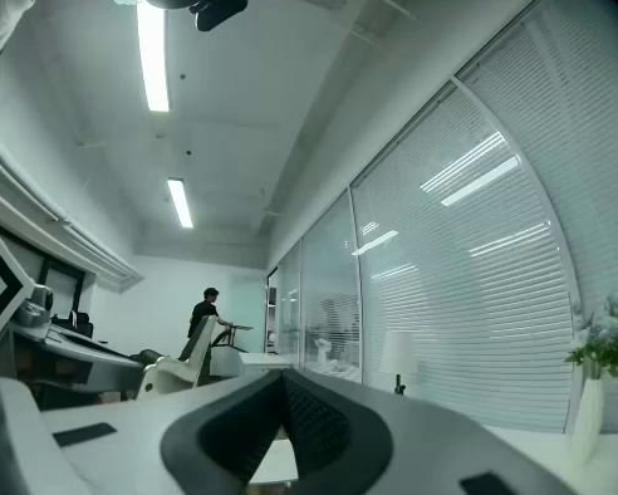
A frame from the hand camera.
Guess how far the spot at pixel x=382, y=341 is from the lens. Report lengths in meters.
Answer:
1.03
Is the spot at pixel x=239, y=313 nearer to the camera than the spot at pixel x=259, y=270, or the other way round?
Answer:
spot at pixel x=239, y=313
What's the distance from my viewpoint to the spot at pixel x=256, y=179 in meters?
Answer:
3.02
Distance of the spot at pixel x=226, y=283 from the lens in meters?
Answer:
3.97
